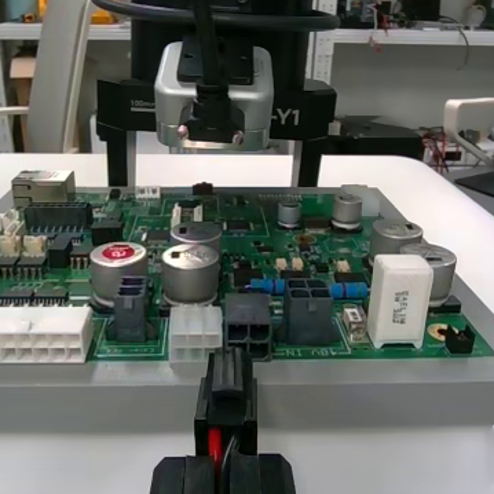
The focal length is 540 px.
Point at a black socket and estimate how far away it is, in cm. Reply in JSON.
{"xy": [248, 326], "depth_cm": 14.6}
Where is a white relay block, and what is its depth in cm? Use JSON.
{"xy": [399, 299], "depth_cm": 14.6}
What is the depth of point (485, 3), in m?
2.672
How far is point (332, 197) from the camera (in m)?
0.257
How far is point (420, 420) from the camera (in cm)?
14.2
